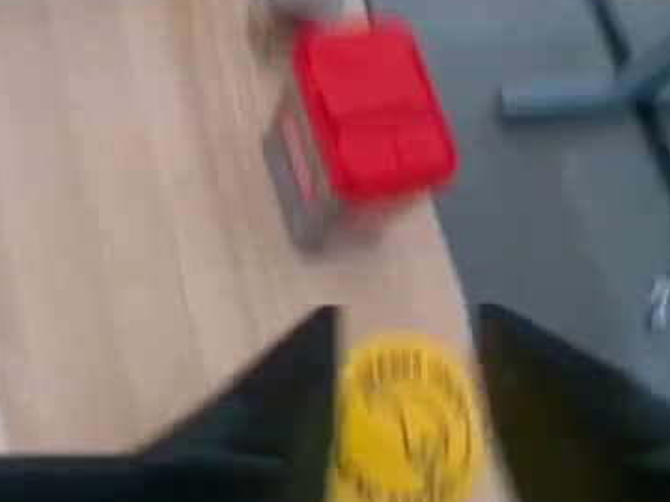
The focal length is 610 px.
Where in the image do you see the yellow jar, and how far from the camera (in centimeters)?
(402, 430), 14.9 centimeters

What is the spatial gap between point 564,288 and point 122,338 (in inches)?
45.91

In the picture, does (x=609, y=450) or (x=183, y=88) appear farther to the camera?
(x=183, y=88)

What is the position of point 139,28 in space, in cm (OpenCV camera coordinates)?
(-9.1, -10.3, 28.3)

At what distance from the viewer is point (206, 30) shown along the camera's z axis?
0.290m

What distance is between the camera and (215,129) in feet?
0.915

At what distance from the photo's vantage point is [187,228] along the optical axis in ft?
0.866

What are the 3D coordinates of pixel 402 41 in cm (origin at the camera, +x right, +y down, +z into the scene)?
(2.5, -7.6, 22.1)

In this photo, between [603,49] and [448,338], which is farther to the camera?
[603,49]

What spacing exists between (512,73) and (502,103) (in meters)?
0.130

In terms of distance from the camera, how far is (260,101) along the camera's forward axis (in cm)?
28.8

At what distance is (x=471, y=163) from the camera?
1287mm

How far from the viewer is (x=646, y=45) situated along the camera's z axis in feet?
4.978

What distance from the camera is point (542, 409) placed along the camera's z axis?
8.0 cm

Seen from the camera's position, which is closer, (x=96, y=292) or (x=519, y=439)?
(x=519, y=439)

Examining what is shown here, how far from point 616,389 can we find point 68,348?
21.7 centimetres

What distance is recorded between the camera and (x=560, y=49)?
4.703 feet
